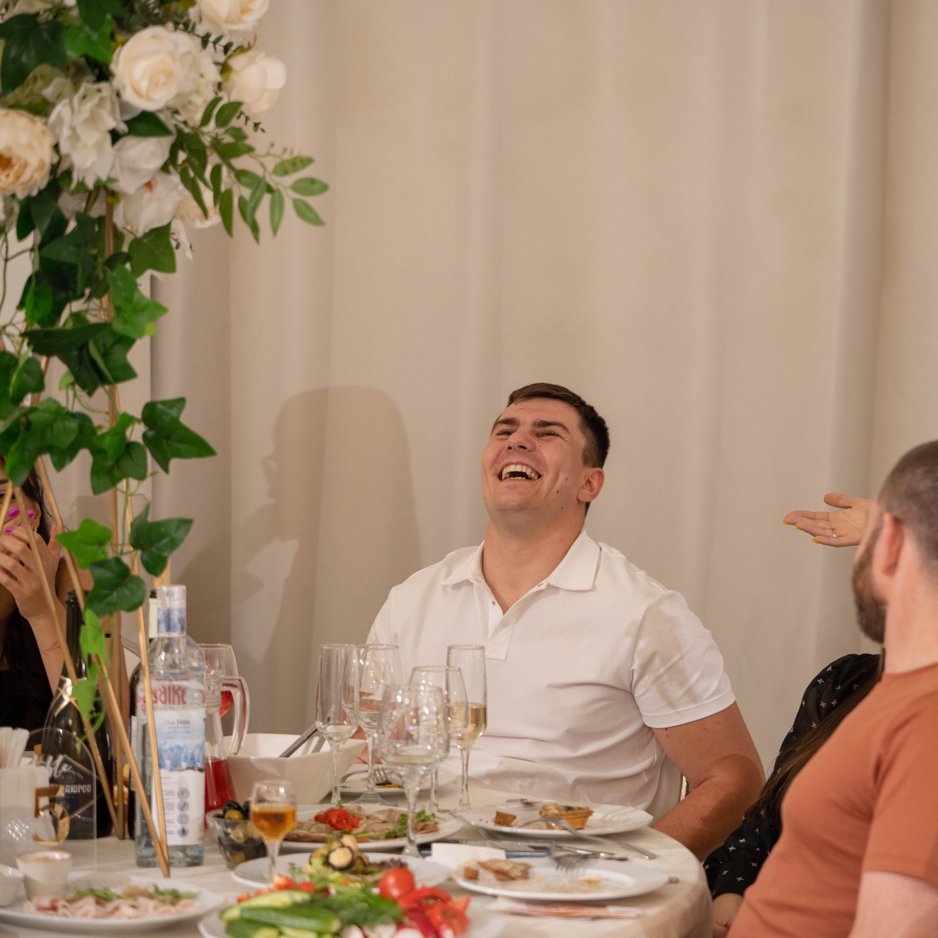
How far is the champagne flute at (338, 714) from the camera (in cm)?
384.9
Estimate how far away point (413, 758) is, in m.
3.411
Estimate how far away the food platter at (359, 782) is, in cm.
404.7
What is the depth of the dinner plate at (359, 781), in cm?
404.7
